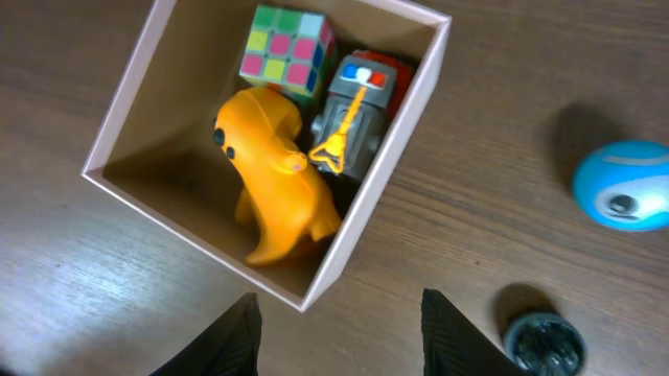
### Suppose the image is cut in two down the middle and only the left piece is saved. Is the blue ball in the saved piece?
No.

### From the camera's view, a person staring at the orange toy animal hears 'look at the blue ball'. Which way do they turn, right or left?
Right.

